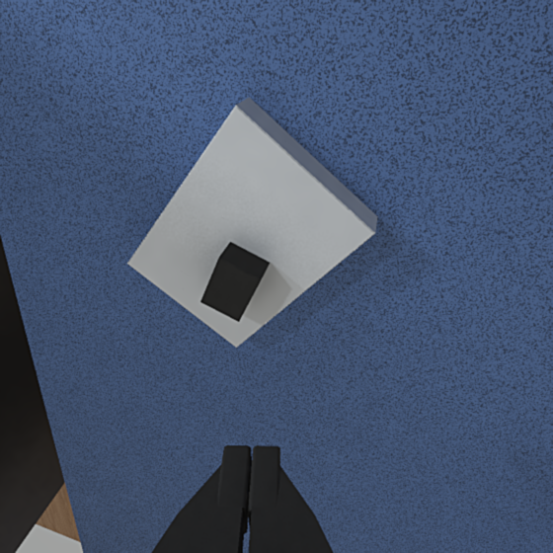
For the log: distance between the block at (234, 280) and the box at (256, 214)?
48 mm
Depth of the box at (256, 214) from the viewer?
274 mm
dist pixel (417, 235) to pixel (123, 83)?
228 mm
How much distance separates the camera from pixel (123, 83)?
275 mm
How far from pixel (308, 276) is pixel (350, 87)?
126 mm
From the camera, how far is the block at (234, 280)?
280 mm
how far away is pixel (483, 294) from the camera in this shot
293 mm
